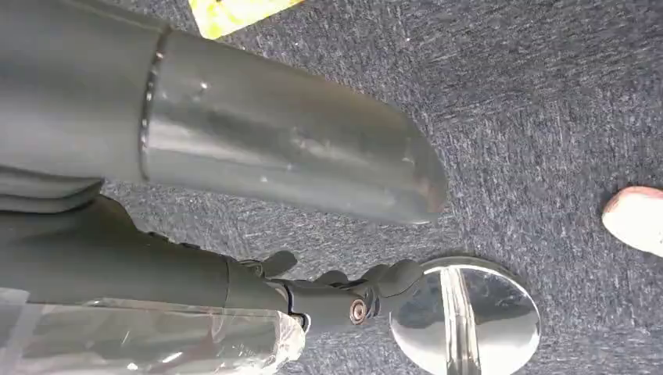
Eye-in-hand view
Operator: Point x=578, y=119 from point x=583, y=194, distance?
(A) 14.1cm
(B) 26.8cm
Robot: (A) 14.1cm
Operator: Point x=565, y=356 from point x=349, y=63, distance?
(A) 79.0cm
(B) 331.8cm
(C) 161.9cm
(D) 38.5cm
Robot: (A) 79.0cm
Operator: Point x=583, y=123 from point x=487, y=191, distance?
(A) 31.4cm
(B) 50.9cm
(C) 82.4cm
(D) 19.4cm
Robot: (D) 19.4cm
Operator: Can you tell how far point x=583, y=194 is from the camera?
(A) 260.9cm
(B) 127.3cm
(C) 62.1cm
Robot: (C) 62.1cm
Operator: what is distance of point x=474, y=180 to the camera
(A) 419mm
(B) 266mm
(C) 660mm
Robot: (C) 660mm
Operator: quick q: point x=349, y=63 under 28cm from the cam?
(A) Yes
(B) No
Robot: (B) No
